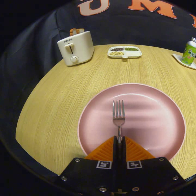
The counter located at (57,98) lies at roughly 0.28 m from the camera.
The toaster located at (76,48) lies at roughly 0.30 m from the camera.
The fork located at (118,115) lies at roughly 0.18 m from the camera.
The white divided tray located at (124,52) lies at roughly 0.35 m from the camera.
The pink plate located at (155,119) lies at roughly 0.15 m from the camera.
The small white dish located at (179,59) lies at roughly 0.27 m from the camera.
